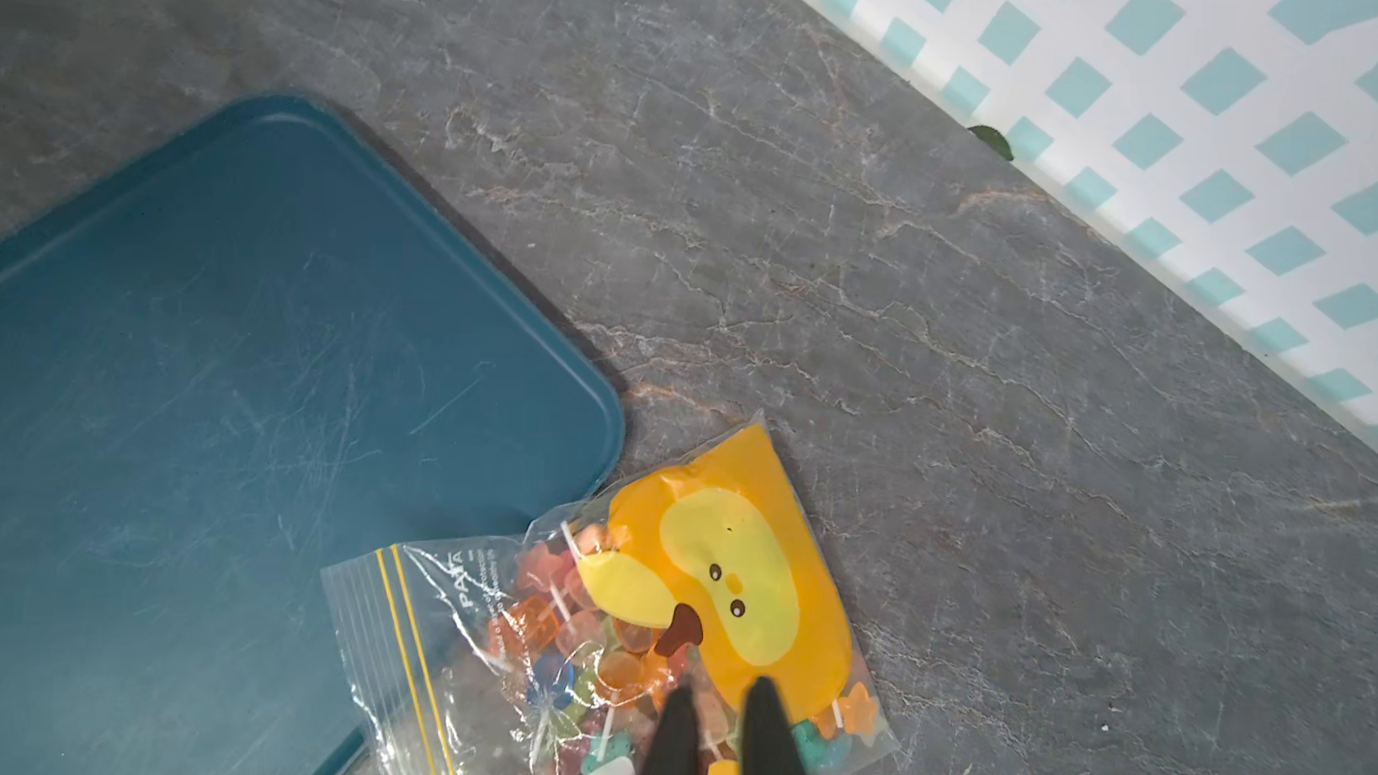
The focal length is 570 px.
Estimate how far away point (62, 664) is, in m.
0.23
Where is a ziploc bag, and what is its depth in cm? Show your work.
Position in the image: (521, 649)
Edges: (384, 769), (842, 608)
Span in the image = √((842 - 384)² + (769 - 608)²) = 485 px
True span ≈ 21.9 cm
Distance = focal length · true span / span in the image = 570 · 21.9 / 485 = 25.7 cm
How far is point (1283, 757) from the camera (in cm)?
33.6
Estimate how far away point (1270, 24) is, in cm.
32.9
